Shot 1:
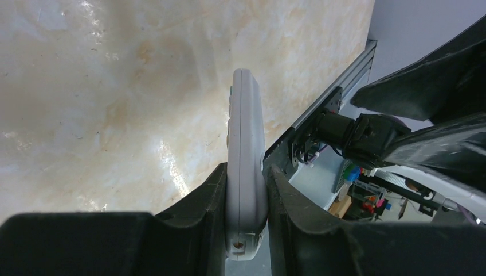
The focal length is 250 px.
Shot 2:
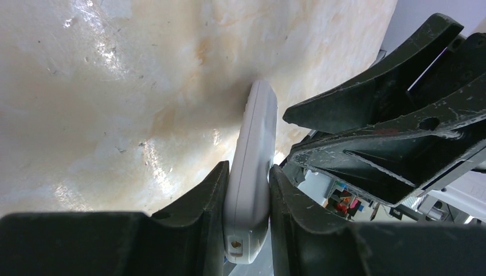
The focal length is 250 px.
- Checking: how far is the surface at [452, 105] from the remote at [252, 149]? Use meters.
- 0.105 m
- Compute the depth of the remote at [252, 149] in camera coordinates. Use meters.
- 0.132 m
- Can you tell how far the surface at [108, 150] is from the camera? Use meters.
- 0.125 m
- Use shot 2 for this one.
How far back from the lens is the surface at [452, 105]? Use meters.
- 0.125 m
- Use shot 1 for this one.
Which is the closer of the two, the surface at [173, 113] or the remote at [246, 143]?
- the remote at [246, 143]
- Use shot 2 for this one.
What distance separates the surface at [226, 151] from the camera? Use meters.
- 0.220 m
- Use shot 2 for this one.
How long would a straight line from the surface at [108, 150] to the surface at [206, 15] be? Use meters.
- 0.088 m
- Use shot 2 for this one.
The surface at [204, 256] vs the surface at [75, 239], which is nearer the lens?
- the surface at [75, 239]
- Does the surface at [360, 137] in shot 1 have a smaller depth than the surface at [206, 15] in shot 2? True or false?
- false
